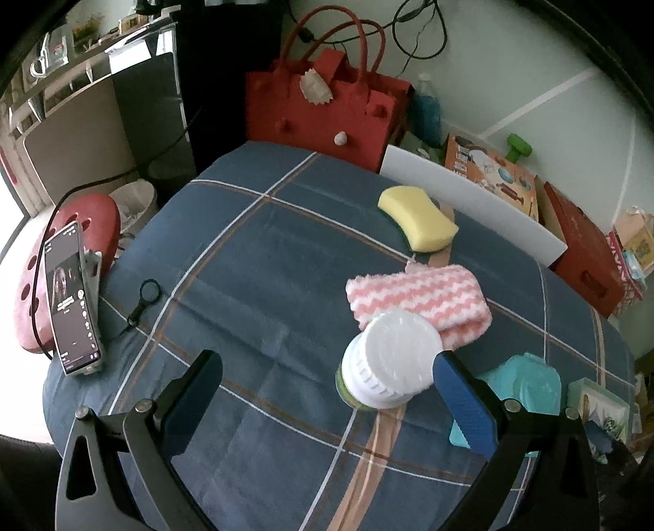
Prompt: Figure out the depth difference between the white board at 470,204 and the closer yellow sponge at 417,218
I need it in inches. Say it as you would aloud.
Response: four inches

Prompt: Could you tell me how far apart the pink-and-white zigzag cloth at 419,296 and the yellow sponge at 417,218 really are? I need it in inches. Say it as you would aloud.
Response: four inches

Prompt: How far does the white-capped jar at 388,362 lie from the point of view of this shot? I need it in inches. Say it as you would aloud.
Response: five inches

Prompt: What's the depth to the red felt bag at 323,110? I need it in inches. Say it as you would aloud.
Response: fifteen inches

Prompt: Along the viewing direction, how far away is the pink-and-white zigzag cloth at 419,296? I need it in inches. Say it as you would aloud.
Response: nine inches

